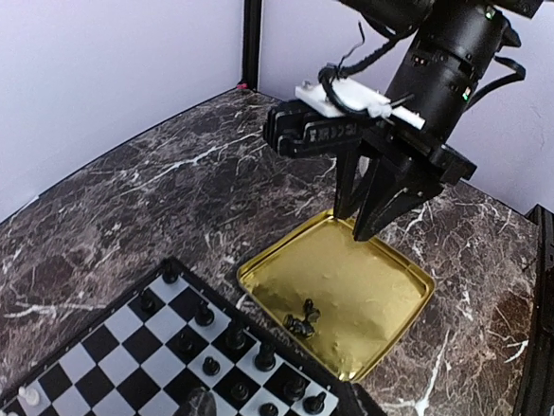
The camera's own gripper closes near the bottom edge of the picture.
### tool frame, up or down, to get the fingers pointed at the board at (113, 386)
Down.

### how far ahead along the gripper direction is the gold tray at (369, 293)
23.1 cm.

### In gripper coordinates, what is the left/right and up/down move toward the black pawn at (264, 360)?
0.9 cm to the left and 13.3 cm down.

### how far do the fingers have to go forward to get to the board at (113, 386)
10.6 cm.

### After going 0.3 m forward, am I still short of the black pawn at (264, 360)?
No.

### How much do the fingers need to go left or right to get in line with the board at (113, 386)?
14.7 cm to the left.

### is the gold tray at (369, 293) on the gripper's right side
Yes.

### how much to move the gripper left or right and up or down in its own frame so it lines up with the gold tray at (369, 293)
10.9 cm to the right and 12.3 cm down.

